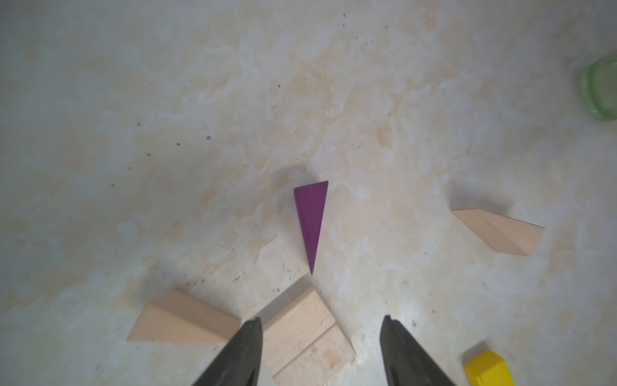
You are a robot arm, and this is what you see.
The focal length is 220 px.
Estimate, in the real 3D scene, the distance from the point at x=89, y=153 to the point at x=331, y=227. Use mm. 185
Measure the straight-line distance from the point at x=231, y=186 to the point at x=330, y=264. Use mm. 97
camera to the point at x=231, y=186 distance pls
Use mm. 166
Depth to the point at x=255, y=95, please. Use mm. 173
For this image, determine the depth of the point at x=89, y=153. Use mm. 155
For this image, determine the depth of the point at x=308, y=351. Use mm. 152
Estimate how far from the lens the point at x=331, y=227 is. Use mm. 174
